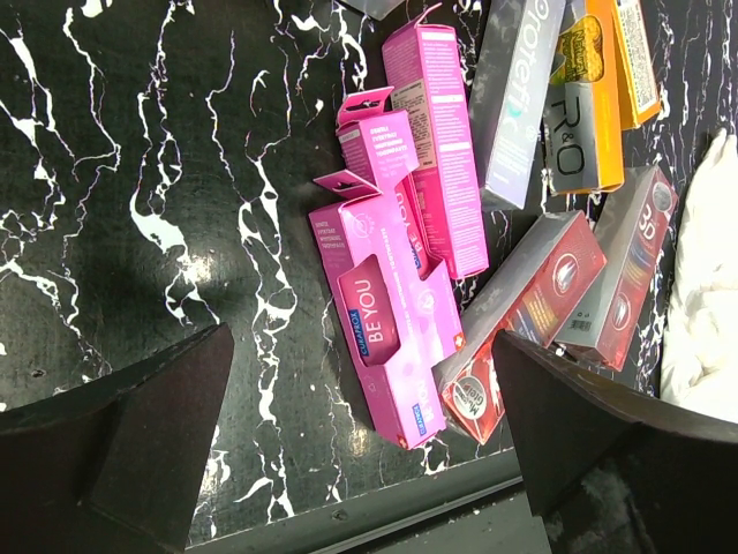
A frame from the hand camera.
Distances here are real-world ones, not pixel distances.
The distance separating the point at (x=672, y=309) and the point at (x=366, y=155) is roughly 47 centimetres.
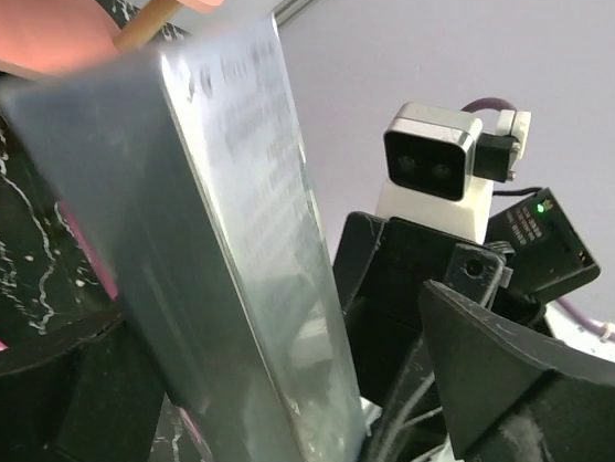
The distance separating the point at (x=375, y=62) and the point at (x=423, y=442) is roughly 76 centimetres.
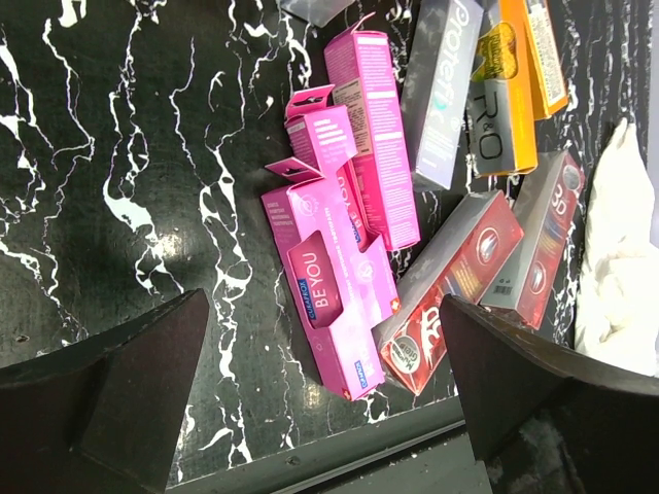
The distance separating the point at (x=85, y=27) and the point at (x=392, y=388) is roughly 34 centimetres.
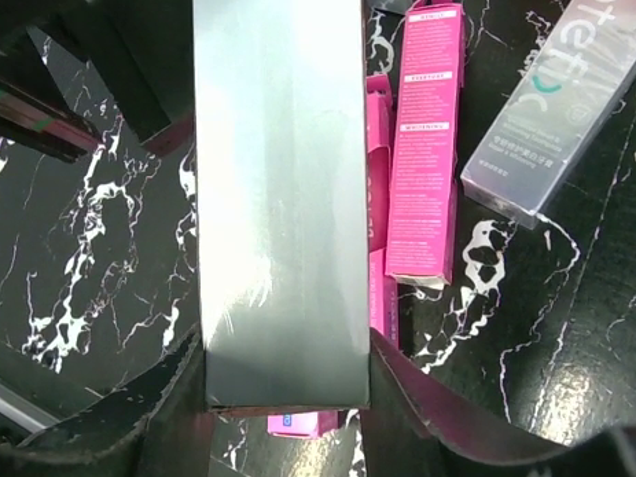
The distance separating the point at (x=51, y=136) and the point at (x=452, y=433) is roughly 15 centimetres.
